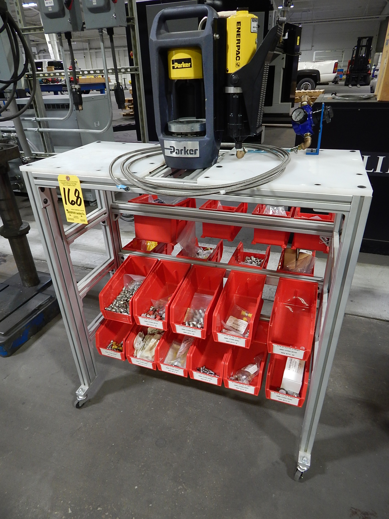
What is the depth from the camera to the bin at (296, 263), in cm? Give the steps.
Edge pixels: (279, 259), (314, 264)
Real size across the view ≈ 15.5 cm
Size in the image = √((314 - 279)² + (264 - 259)²) = 35 px
Focal length ≈ 340 px
Distance = focal length × real size / size in the image = 340 × 15.5 / 35 = 150.6 cm
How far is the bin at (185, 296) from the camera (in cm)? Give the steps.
Edge pixels: (205, 266), (186, 334)
Real size across the view ≈ 27.8 cm
Size in the image = √((205 - 186)² + (334 - 266)²) = 71 px
Distance = focal length × real size / size in the image = 340 × 27.8 / 71 = 133.1 cm
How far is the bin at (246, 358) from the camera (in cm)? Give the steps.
Edge pixels: (260, 320), (243, 392)
Real size across the view ≈ 30.2 cm
Size in the image = √((260 - 243)² + (392 - 320)²) = 74 px
Distance = focal length × real size / size in the image = 340 × 30.2 / 74 = 138.8 cm
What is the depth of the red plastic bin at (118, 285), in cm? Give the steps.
Edge pixels: (136, 256), (112, 320)
Real size across the view ≈ 28.9 cm
Size in the image = √((136 - 112)² + (320 - 256)²) = 68 px
Distance = focal length × real size / size in the image = 340 × 28.9 / 68 = 144.5 cm
